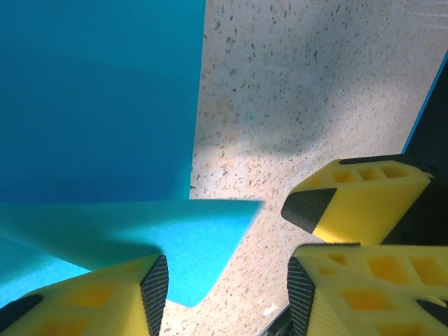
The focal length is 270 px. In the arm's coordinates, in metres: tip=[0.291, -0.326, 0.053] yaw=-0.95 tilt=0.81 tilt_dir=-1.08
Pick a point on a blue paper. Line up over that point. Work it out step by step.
Blue paper: pixel (198, 234)
Where the gripper would land: (200, 245)
Gap right in the picture ≈ -0.001 m
Gap up in the picture ≈ 0.008 m
Picture right, in the arm's axes = (cos(yaw), sin(yaw)) = (cos(-0.95), sin(-0.95)) = (0.582, -0.813)
Picture up, in the arm's axes = (-sin(yaw), cos(yaw)) = (0.813, 0.582)
Move = gap right · picture right + gap up · picture up = -0.001 · (0.582, -0.813) + 0.008 · (0.813, 0.582) = (0.006, 0.005) m
Goal = tip + move = (0.291, -0.326) + (0.006, 0.005) = (0.297, -0.321) m
Distance to move = √(0.006² + 0.005²) = 0.008 m
Lined up already (within 0.02 m)? 0.008 < 0.02, so yes
